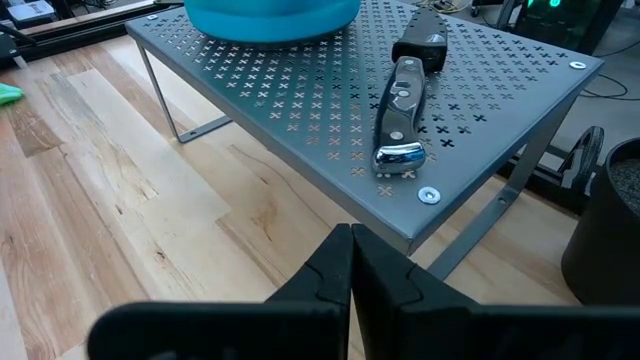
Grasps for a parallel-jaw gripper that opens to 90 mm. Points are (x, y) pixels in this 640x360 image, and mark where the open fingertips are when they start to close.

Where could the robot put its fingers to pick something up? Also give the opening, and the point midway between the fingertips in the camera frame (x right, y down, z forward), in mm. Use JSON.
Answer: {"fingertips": [[358, 108], [444, 117]], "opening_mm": 46, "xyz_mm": [44, -37, 176]}

